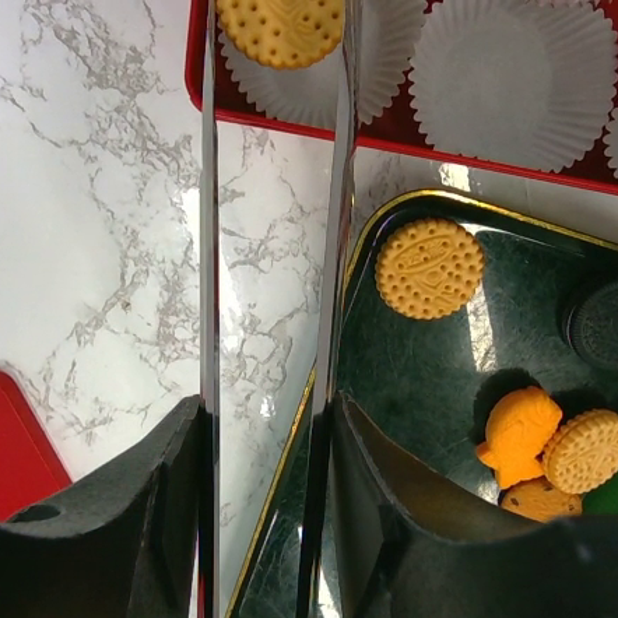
Operator: Width of the orange cookie at pixel (523, 420) please.
Robot: 1.2 inches.
Operator: How far away does the orange cookie at pixel (523, 420) sit from the point where this was shot?
Robot: 10.5 inches.
